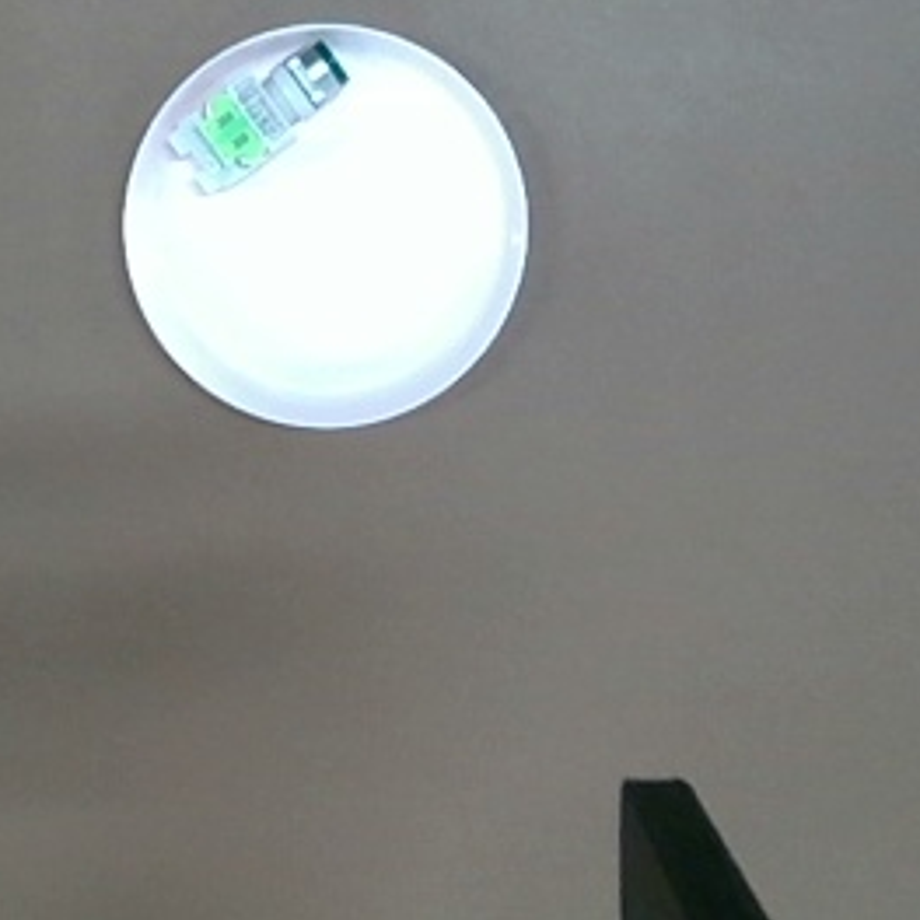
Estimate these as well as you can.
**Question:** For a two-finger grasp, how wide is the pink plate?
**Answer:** roughly 18.3 centimeters

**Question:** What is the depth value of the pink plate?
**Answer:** roughly 63.1 centimeters

